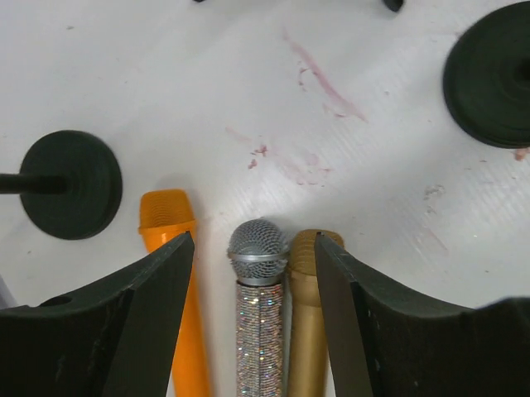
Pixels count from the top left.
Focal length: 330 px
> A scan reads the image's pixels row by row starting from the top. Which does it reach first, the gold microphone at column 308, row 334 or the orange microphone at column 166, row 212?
the orange microphone
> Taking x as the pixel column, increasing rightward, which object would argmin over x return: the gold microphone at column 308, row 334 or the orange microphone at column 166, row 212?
the orange microphone
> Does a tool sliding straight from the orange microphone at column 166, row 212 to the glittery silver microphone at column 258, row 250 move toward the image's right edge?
yes
